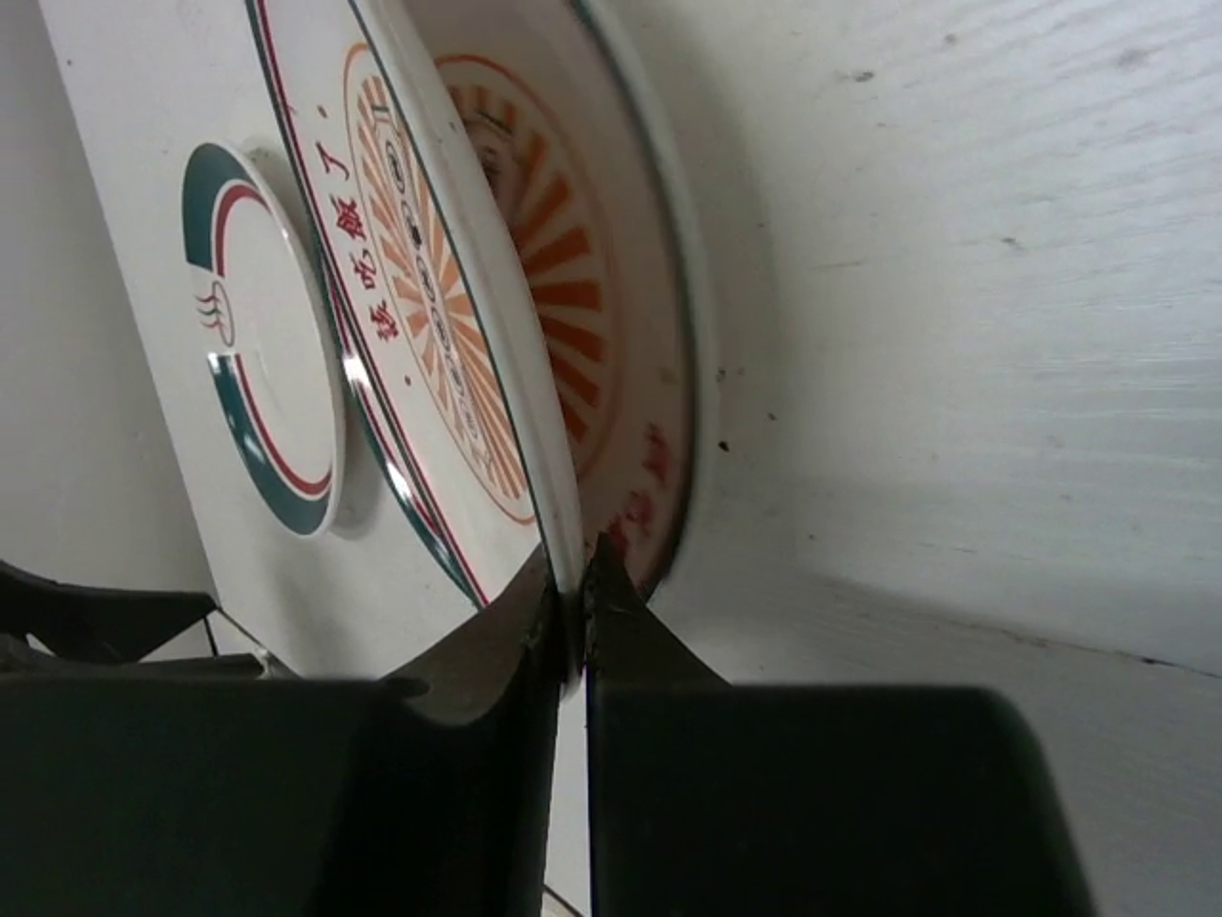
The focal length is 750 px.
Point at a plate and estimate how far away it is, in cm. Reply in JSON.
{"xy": [256, 300], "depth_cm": 35.5}
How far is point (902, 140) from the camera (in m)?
0.112
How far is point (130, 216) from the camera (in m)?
0.554
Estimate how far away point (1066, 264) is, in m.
0.099
